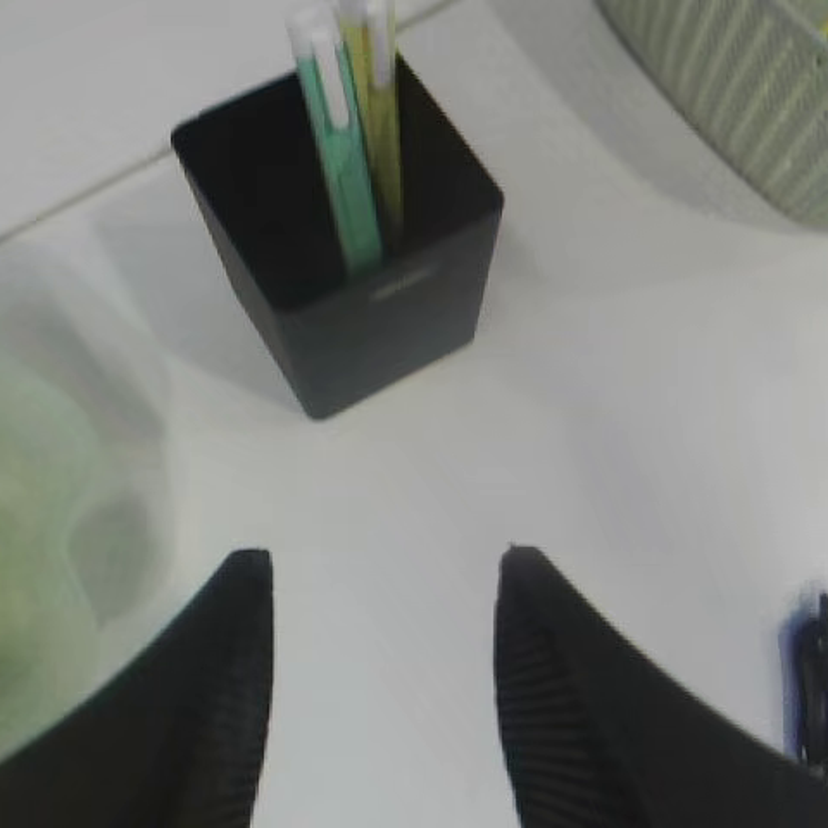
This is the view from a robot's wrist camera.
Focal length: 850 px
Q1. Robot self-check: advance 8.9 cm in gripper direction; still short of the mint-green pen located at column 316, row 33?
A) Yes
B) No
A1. A) Yes

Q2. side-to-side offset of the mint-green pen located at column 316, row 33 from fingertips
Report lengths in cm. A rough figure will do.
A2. left: 2 cm

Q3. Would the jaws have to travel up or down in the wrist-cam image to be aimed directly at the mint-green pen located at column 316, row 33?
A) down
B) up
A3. B) up

